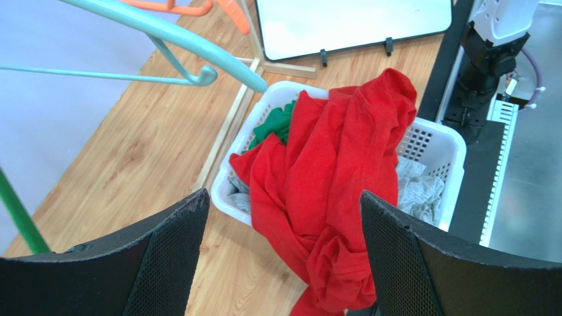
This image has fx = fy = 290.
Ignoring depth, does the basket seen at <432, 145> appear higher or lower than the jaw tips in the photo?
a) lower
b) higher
b)

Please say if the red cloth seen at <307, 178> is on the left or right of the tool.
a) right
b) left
a)

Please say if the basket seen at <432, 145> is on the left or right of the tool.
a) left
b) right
b)

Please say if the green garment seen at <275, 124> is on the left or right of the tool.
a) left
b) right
a)

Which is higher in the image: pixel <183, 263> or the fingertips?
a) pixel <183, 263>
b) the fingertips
b)

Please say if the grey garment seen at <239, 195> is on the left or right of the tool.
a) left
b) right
a)

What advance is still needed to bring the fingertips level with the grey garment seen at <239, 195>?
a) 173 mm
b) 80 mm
a)

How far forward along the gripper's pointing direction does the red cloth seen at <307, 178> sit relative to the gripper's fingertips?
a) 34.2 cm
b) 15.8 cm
b)

